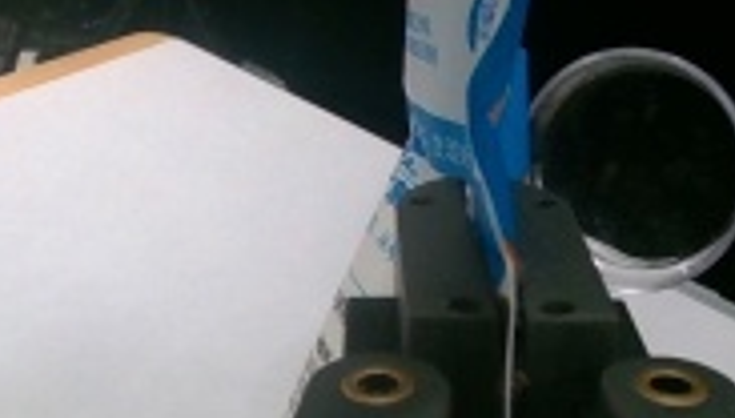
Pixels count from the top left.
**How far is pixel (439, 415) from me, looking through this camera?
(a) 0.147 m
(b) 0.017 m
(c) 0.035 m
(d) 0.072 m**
d

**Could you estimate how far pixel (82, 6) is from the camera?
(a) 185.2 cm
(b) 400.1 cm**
a

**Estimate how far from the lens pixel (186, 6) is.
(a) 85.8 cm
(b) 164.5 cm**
b

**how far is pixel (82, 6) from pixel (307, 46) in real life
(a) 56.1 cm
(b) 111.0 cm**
a

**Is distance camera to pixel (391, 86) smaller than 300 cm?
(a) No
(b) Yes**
b

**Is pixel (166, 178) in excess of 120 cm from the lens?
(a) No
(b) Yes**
a

